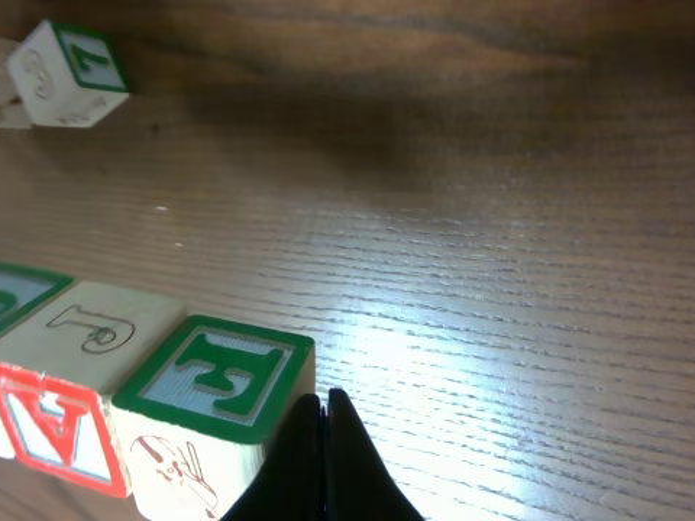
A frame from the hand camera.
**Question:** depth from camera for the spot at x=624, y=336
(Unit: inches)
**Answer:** The camera is 6 in from the spot at x=624, y=336.

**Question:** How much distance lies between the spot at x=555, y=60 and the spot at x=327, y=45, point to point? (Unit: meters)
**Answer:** ~0.07 m

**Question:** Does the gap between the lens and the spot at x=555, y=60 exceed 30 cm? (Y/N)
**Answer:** N

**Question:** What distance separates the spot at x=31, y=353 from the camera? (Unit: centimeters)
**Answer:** Maybe 9 cm.

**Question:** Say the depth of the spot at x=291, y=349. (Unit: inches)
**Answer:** Approximately 4 in.

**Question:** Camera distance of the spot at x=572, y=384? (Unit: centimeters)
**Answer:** Looks like 16 cm.

